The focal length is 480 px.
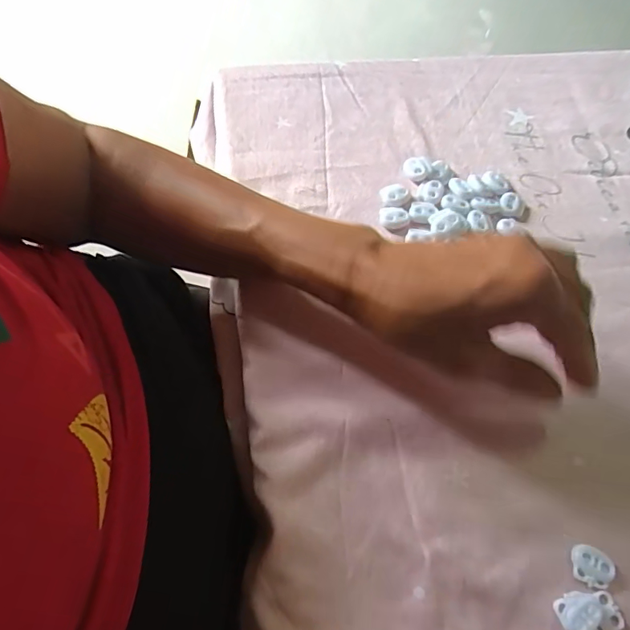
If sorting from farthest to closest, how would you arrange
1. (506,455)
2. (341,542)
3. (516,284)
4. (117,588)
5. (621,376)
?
(621,376) → (506,455) → (341,542) → (516,284) → (117,588)

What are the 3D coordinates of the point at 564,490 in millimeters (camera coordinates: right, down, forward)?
(142, 100, 273)

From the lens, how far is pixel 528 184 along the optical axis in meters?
0.39

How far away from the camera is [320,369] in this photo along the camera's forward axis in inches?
11.57

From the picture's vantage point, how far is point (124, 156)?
0.950 ft

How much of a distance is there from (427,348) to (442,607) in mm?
130

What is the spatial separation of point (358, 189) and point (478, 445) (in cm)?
20.3

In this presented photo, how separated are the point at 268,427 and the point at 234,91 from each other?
0.29 meters

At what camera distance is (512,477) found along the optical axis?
0.896 ft

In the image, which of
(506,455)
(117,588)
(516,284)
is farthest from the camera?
(506,455)

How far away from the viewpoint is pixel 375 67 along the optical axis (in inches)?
17.27

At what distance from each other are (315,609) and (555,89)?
0.46 m

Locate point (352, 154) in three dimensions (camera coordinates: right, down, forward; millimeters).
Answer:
(29, -126, 385)

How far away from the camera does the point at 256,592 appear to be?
23.5 cm

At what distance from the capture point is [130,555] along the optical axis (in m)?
0.20

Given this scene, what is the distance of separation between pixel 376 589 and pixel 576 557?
0.357 ft

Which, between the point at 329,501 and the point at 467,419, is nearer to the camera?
the point at 329,501

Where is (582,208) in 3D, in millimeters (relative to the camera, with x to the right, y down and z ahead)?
(205, -82, 380)

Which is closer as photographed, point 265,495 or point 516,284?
point 516,284

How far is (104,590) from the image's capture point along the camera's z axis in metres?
0.18

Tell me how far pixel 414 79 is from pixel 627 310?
25.9 cm

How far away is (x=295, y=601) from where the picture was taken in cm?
23.0
